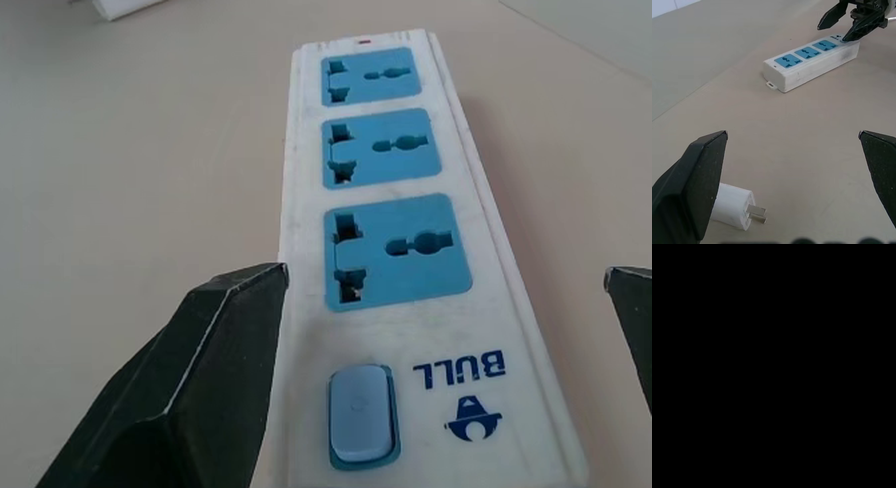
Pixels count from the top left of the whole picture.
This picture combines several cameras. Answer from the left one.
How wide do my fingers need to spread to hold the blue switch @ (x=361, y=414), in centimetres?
About 1.2 centimetres across.
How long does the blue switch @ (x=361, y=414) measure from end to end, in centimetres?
1.9 centimetres, roughly.
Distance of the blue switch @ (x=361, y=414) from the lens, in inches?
Estimated at 3.7 inches.
